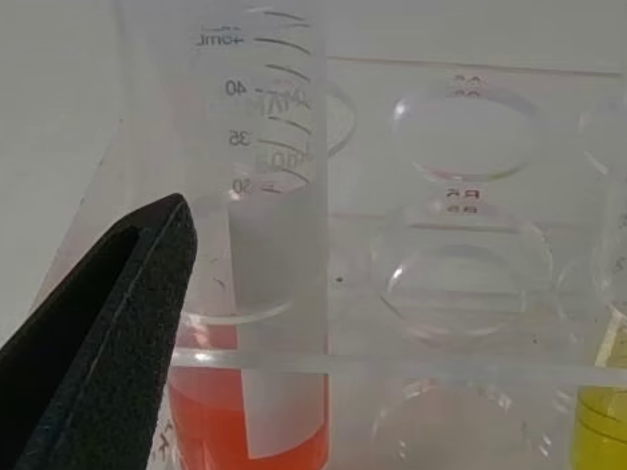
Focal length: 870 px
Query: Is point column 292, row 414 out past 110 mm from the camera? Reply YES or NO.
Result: YES
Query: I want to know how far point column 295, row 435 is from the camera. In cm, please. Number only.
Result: 15.6
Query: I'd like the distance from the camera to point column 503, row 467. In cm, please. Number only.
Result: 18.8
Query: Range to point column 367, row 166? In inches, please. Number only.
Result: 10.5
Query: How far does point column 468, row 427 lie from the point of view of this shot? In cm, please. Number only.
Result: 19.7
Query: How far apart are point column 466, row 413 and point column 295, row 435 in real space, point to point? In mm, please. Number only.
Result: 59
